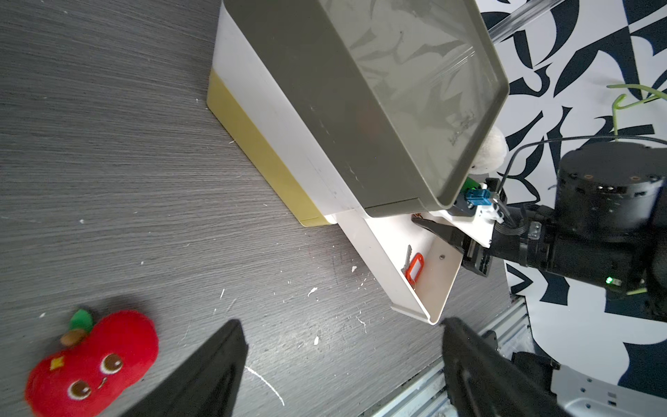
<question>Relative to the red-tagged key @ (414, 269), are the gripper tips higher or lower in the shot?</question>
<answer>lower</answer>
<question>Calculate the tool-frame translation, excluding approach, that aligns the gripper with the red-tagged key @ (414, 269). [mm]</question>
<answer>109 mm to the right / 150 mm down</answer>
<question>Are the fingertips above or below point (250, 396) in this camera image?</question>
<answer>above</answer>
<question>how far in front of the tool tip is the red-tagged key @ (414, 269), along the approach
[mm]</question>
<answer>199 mm</answer>
